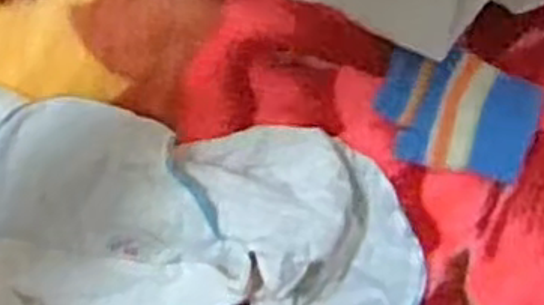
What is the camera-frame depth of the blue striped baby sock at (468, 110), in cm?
48.6
